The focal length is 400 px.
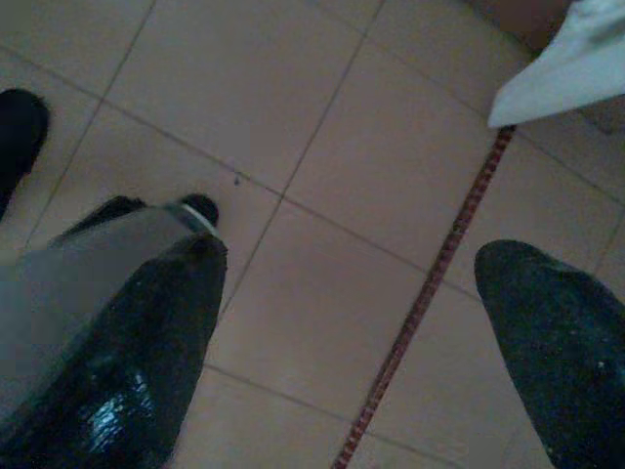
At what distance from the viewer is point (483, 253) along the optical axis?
0.097 metres

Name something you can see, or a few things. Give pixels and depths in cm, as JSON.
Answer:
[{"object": "floor tiles", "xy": [322, 126], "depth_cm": 62.8}]

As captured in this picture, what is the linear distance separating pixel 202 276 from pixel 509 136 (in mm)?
735

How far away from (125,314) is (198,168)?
1.835ft

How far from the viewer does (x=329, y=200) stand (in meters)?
0.638

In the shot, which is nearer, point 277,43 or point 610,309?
point 610,309

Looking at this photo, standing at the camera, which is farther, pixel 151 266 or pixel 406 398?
pixel 406 398

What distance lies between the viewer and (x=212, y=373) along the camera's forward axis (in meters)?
0.620

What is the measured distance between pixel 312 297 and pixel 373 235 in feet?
0.477

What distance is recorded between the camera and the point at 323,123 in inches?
24.70

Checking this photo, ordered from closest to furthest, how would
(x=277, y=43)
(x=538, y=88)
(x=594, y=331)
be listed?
(x=594, y=331), (x=538, y=88), (x=277, y=43)

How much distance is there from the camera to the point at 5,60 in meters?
0.538

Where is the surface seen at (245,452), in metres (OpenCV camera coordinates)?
(-0.105, 0.370, 0.636)

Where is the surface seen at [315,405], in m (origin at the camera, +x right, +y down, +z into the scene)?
(0.011, 0.301, 0.656)

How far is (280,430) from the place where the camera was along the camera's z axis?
2.121 ft

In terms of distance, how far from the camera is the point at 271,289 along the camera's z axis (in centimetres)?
62.8

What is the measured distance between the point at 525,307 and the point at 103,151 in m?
0.614

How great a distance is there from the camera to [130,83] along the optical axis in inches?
22.40
